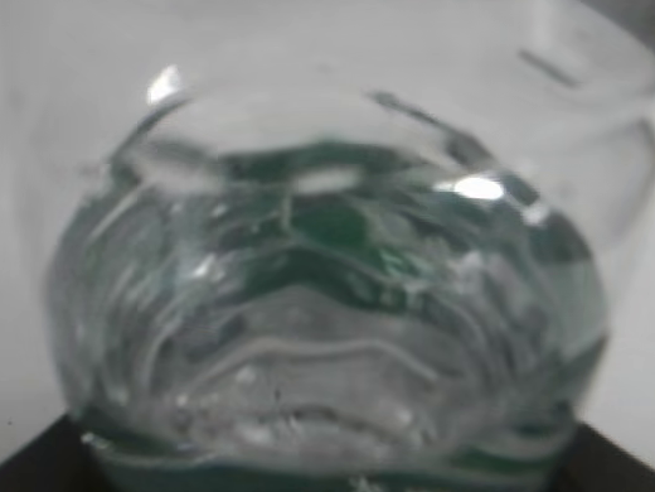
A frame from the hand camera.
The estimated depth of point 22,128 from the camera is 12 in.
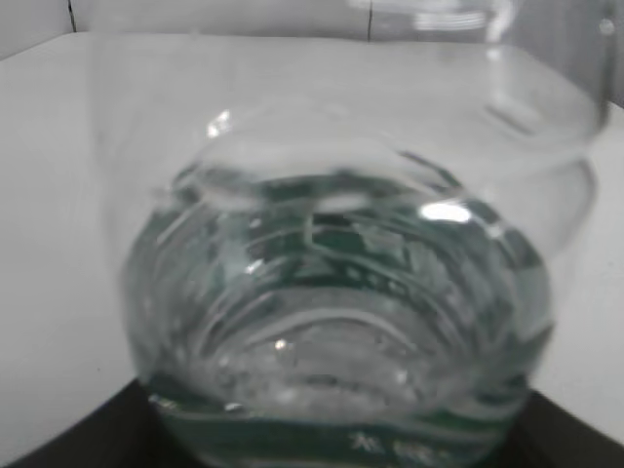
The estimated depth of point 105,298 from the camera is 8 in.
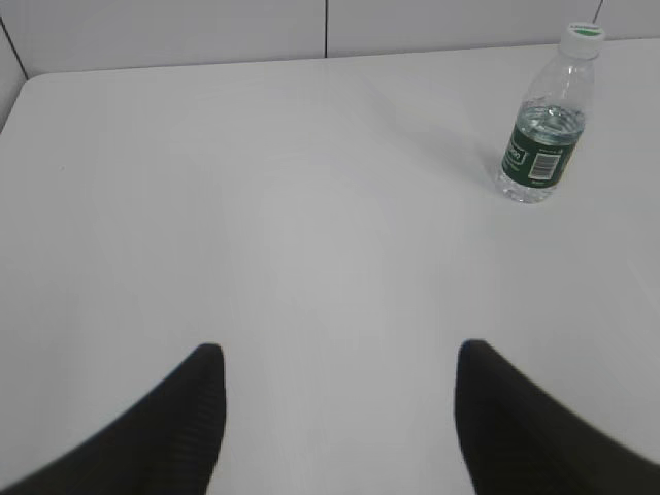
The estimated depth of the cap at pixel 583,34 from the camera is 17 in.
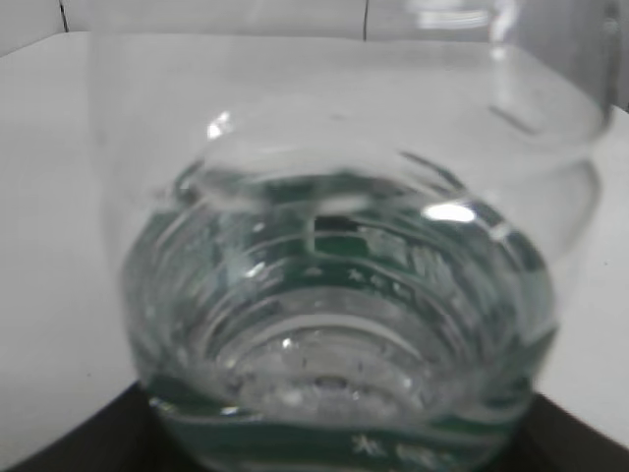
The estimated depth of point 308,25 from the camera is 27 in.
